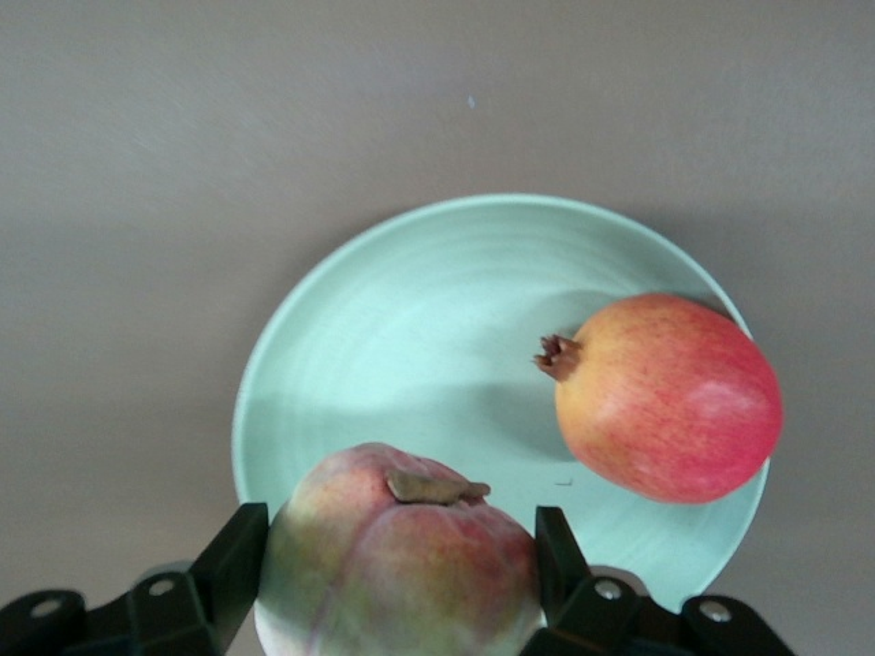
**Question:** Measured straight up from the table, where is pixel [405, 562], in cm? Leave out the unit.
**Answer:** 11.9

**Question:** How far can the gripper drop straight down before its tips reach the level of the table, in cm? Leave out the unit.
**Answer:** 8.0

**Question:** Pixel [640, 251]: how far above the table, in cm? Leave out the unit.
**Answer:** 1.9

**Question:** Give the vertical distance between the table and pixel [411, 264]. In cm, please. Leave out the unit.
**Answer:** 1.5

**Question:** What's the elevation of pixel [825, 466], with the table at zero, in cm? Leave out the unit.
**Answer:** 0.0

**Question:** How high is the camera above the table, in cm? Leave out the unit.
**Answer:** 22.6

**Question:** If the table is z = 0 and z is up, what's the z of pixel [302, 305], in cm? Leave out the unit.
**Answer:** 2.5

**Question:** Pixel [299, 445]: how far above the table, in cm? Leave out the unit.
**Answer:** 1.5

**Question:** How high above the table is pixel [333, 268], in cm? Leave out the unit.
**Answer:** 2.5

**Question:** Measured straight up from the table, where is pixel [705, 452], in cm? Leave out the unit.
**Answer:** 7.4

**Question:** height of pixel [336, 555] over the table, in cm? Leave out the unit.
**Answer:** 11.3

